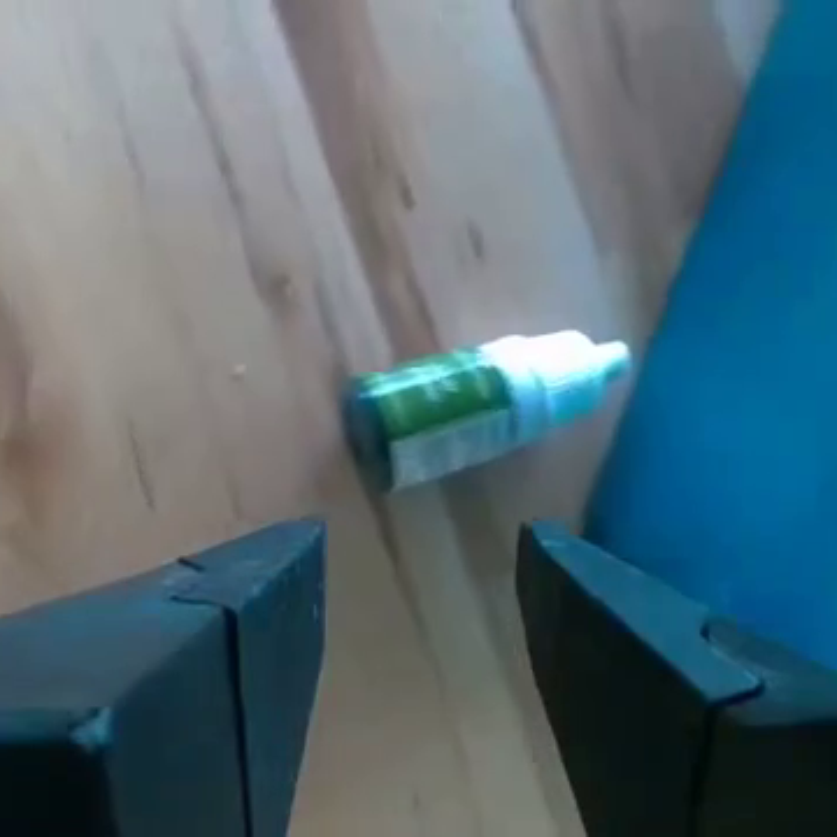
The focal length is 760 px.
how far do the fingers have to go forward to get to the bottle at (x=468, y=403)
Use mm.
13 millimeters

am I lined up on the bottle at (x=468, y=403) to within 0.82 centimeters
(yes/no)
no

